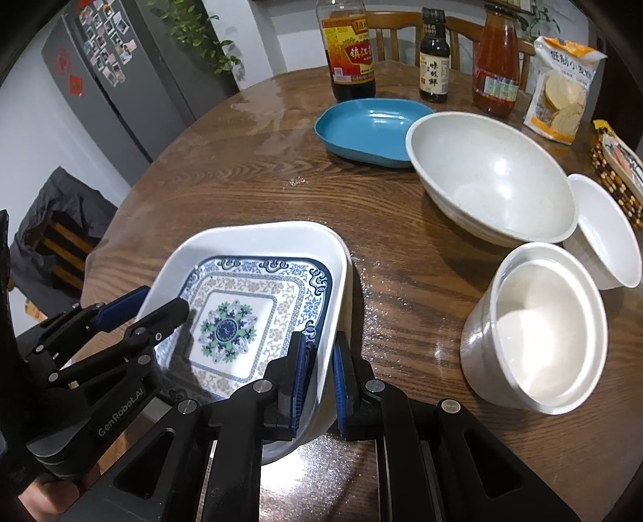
**Question:** What is the depth value of the point at column 402, row 199?
**Answer:** 7.7 in

**Question:** What distance is the point at column 417, row 318 from the camera at?
**Answer:** 5.8 in

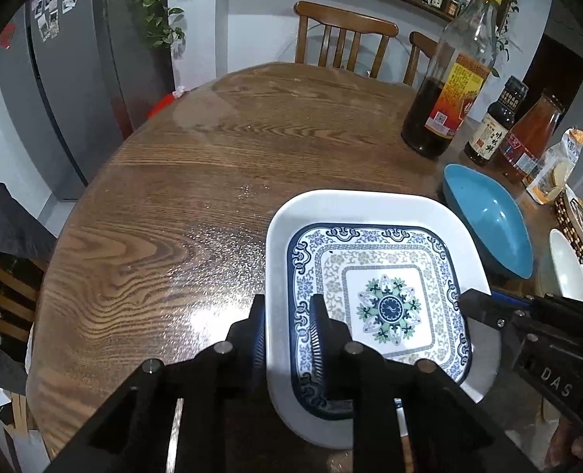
**Question:** What is the depth value of the point at column 438, row 273?
**Answer:** 5.5 in

**Question:** What distance is the point at column 264, row 79 from the camera at?
**Answer:** 12.3 in

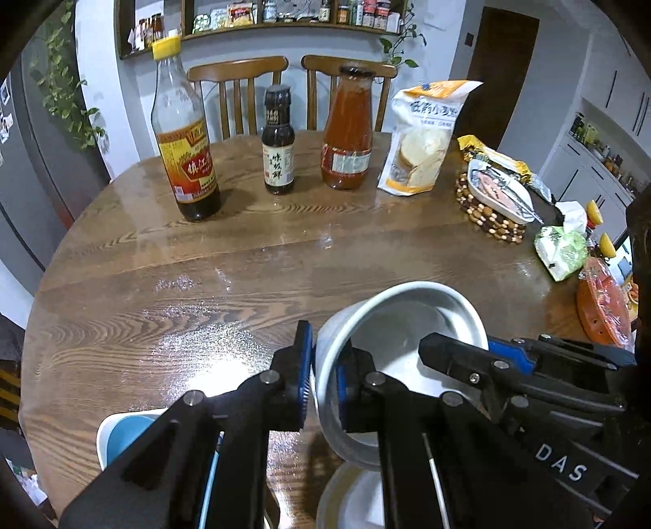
**Question:** What is the depth value of the point at column 372, row 397?
**Answer:** 2.9 in

**Question:** What distance is the point at column 285, row 334 from the camera at?
**Answer:** 9.0 in

